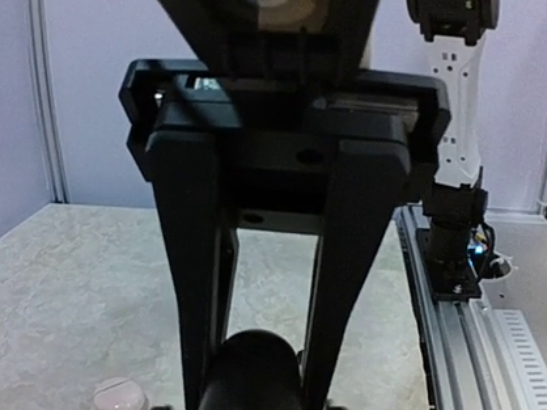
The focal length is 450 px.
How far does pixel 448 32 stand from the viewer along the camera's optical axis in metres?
0.41

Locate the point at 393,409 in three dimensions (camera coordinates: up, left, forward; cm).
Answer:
(-19.1, -11.4, 37.9)

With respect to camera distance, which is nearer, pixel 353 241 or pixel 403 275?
pixel 353 241

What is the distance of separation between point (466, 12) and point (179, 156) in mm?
393

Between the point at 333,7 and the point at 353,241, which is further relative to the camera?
the point at 353,241

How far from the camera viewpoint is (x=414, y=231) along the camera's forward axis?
2.390ft

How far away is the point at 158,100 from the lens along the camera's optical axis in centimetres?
13.2

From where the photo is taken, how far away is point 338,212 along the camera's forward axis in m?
0.11

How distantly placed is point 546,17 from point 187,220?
807 millimetres

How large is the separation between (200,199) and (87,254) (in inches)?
24.51

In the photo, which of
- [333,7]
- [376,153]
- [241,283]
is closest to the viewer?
[333,7]

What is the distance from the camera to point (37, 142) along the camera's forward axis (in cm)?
85.7

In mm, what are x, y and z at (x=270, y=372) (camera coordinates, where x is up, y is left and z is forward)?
(-39, 0, 100)

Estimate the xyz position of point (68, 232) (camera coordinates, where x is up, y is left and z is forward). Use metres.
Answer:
(-0.050, 0.366, 0.738)

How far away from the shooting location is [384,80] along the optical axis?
12.2 cm

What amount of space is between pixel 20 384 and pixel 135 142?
400 mm

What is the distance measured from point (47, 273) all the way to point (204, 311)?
1.966ft

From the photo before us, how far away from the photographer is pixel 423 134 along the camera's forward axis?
13.0cm

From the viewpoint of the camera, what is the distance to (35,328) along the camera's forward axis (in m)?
0.48

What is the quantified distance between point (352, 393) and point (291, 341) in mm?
101

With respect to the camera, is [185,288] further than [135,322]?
No

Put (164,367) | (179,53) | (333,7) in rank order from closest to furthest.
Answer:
(333,7), (164,367), (179,53)

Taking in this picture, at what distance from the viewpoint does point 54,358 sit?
0.44m
